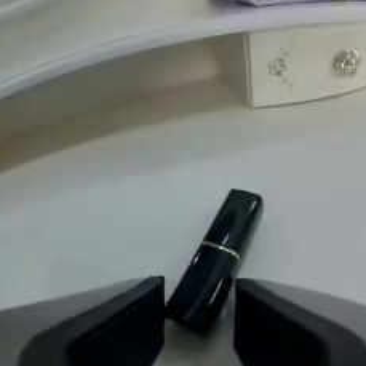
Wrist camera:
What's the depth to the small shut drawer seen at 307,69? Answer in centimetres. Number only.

19.6

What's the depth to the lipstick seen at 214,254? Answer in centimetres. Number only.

11.8

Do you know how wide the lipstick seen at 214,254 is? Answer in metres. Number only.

0.022

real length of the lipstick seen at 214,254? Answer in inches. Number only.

3.0

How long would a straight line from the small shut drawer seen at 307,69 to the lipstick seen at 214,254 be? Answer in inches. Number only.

6.8

